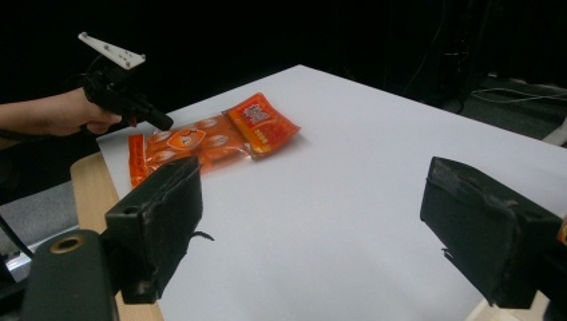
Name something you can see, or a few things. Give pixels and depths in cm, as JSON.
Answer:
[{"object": "multi-pack", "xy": [194, 143], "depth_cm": 45.5}]

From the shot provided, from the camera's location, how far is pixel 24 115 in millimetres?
433

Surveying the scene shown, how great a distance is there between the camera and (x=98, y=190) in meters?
0.45

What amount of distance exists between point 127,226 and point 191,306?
0.783 ft

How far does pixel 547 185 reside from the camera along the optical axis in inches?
13.03

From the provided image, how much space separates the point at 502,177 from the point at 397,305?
8.77 inches

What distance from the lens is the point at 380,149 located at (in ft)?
1.39

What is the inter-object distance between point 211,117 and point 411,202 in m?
0.40

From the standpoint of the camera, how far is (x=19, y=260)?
3.816 ft

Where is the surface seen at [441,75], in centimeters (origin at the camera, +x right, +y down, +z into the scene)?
(89.1, -47.3, 162.0)

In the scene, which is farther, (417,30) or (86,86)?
(417,30)

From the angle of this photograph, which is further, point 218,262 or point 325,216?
point 325,216

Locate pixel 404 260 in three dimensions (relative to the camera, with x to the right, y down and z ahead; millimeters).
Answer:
(116, 96, 277)

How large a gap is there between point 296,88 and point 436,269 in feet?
1.52

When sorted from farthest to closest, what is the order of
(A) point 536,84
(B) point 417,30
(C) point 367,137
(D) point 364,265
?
(A) point 536,84, (B) point 417,30, (C) point 367,137, (D) point 364,265

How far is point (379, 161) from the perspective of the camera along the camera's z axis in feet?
1.32

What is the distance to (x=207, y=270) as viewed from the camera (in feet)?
0.96

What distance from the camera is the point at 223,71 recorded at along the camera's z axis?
130.4 centimetres
